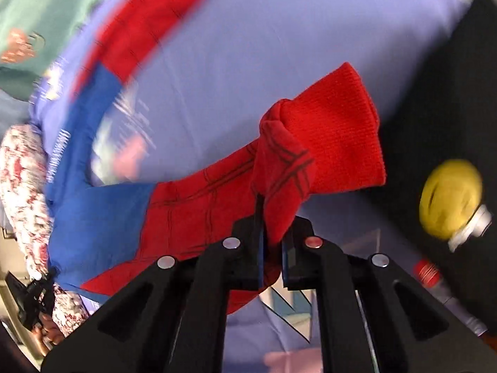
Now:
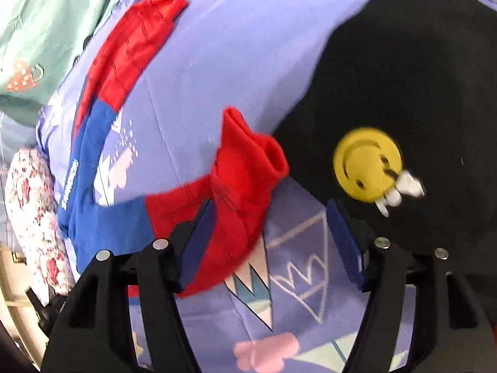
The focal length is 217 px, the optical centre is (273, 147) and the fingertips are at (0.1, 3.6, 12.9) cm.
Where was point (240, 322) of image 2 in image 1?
[273, 334]
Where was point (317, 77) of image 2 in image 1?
[413, 93]
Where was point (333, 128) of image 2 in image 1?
[430, 155]
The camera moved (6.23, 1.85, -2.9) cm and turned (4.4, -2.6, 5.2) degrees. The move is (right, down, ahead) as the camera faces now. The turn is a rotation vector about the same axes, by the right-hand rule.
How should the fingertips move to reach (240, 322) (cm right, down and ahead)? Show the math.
In image 1: (273, 334)
Lens distortion: too large to triangulate
Depth by eye ≈ 18.3 cm
Right of the camera ≈ -3.7 cm
Down from the camera ≈ 19.8 cm
Offset = (right, down, depth) − fingertips = (-3.7, 19.8, 18.3) − (0.1, 3.6, 12.9) = (-3.8, 16.2, 5.4) cm
Would the fingertips close on that exact spot? no
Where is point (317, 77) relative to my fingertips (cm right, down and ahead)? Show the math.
In image 1: (413, 93)
Lens distortion: too large to triangulate
Depth by eye ≈ 15.1 cm
Right of the camera ≈ 3.3 cm
Down from the camera ≈ -5.2 cm
Offset = (right, down, depth) − fingertips = (3.3, -5.2, 15.1) − (0.1, 3.6, 12.9) = (3.2, -8.8, 2.2) cm
Would the fingertips close on that exact spot? no
